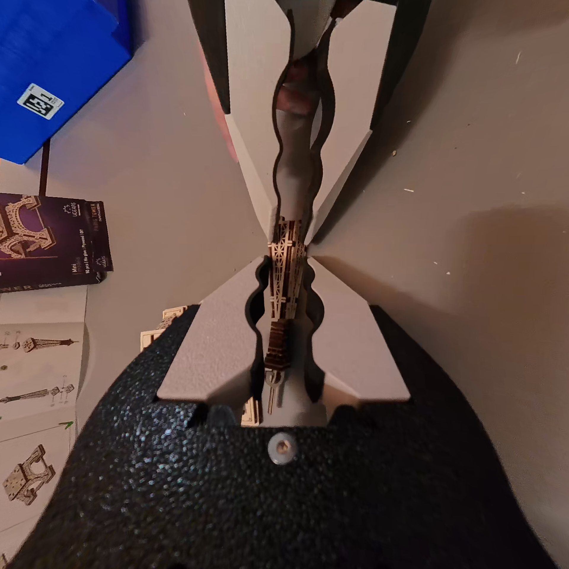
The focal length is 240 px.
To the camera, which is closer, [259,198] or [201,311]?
[201,311]

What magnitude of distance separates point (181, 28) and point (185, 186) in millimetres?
182

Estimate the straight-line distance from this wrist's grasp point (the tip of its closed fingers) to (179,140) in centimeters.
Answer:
17.2

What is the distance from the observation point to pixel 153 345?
7.8 cm

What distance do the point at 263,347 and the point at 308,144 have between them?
0.143 m

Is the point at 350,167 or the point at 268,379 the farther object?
the point at 268,379

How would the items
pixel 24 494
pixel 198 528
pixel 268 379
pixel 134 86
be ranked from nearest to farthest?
pixel 198 528
pixel 268 379
pixel 24 494
pixel 134 86

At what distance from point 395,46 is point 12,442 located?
1.221 feet

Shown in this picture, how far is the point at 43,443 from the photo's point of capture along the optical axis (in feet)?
0.697

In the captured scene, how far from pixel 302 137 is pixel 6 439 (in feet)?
1.111

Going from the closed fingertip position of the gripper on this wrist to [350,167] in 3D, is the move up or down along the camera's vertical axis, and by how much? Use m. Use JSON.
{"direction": "up", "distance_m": 0.044}

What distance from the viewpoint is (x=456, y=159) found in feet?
0.417

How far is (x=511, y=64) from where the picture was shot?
122mm

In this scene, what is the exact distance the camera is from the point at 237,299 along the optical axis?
0.098m

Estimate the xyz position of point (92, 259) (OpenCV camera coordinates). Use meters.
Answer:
(-0.188, -0.025, 0.234)

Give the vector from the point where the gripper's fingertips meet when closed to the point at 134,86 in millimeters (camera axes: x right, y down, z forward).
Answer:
(-169, -209, 118)

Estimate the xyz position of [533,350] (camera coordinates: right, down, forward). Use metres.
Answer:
(0.109, 0.029, 0.105)

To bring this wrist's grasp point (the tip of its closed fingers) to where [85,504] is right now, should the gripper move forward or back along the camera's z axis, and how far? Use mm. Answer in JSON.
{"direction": "back", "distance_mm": 108}

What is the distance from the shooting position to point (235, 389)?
0.222ft

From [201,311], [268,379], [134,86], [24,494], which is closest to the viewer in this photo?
[201,311]

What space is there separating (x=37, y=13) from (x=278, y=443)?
0.410 meters

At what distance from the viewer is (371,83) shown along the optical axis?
0.103m

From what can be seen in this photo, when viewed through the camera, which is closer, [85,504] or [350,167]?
[85,504]

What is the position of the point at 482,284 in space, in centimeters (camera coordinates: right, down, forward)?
(9.6, 0.0, 11.6)

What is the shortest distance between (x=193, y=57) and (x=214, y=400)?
31.1 cm

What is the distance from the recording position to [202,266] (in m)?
0.192

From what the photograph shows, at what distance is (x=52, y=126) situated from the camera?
330mm
